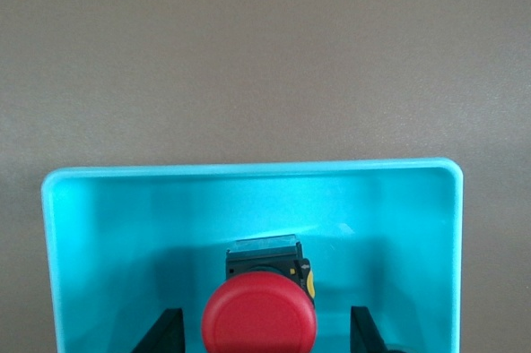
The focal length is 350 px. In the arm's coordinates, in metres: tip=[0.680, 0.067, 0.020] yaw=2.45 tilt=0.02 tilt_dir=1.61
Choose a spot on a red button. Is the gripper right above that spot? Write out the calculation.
Red button: pixel (260, 322)
Spot straight below the gripper: (268, 320)
Offset right in the picture ~ 0.001 m
Offset up in the picture ~ 0.023 m
Picture right, in the arm's axes = (cos(yaw), sin(yaw)) = (cos(2.45), sin(2.45)) = (-0.770, 0.638)
Picture up, in the arm's axes = (-sin(yaw), cos(yaw)) = (-0.638, -0.770)
Move = offset right * picture right + offset up * picture up = 0.001 * (-0.770, 0.638) + 0.023 * (-0.638, -0.770) = (-0.015, -0.017) m
New position = tip + move = (0.680, 0.067) + (-0.015, -0.017) = (0.665, 0.050) m
Distance to move = sqrt((-0.015)**2 + (-0.017)**2) = 0.023 m
Lined up (within 0.02 m)? 0.023 >= 0.02, so no
